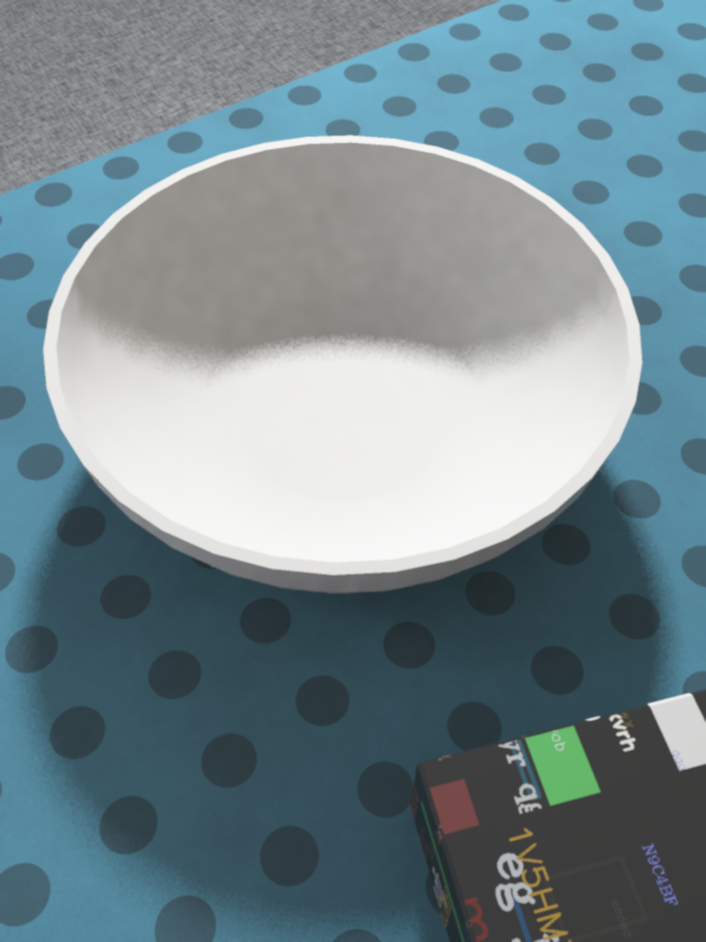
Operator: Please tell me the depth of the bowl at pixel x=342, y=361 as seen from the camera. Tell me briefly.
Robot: The depth is 29.0 cm.
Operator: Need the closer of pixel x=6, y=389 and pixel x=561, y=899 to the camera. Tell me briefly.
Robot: The nearer one is pixel x=561, y=899.
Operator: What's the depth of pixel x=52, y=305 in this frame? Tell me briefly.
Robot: It's about 25.0 cm away.
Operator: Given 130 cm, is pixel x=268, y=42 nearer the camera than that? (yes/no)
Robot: No.
